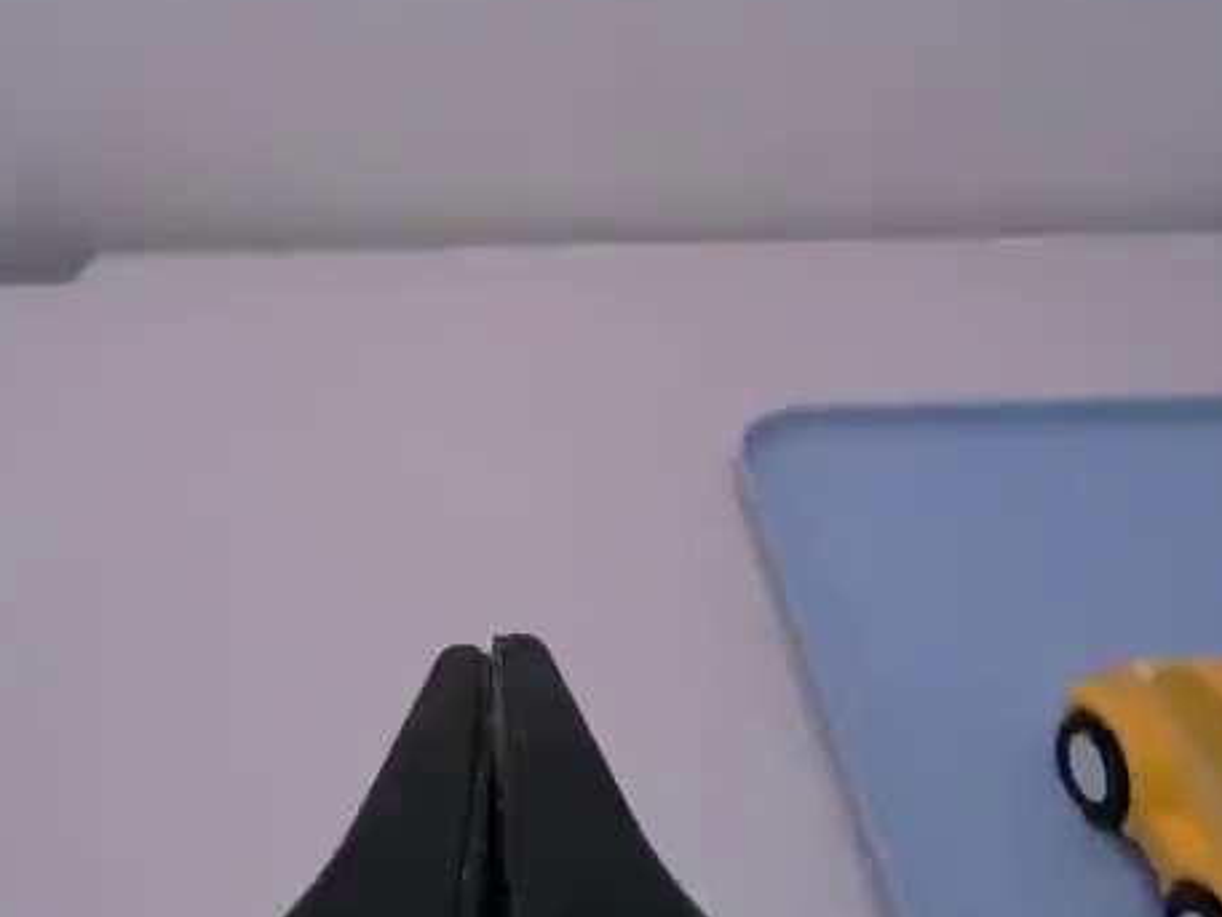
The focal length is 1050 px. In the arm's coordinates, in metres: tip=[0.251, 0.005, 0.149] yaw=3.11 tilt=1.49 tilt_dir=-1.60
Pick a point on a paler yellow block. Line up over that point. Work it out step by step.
Paler yellow block: pixel (1209, 757)
Where the gripper would land: below the image
Error right in the image ≈ 0.172 m
Error up in the image ≈ 0.099 m
Image right, in the arm's axes = (cos(yaw), sin(yaw)) = (cos(3.11), sin(3.11)) = (-1.000, 0.032)
Image up, in the arm's axes = (-sin(yaw), cos(yaw)) = (-0.032, -1.000)
Move = error right × image right + error up × image up = 0.172 × (-1.000, 0.032) + 0.099 × (-0.032, -1.000) = (-0.175, -0.093) m
Goal = tip + move = (0.251, 0.005) + (-0.175, -0.093) = (0.076, -0.088) m
Distance to move = √((-0.175)² + (-0.093)²) = 0.198 m
Lined up before moving (within 0.02 m)? 0.198 ≥ 0.02, so no
